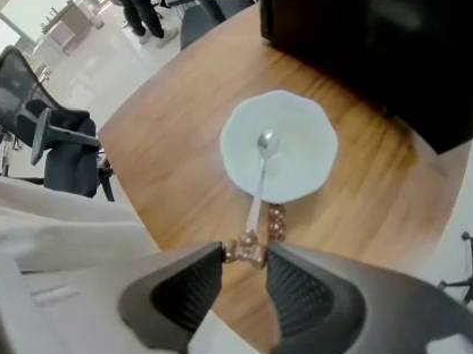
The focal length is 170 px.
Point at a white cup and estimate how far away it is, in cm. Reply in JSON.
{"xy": [308, 143], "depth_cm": 14.5}
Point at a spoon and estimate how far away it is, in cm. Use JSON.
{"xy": [263, 177], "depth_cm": 14.4}
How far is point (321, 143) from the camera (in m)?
0.140
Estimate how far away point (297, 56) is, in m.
0.272
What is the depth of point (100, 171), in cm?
93.8
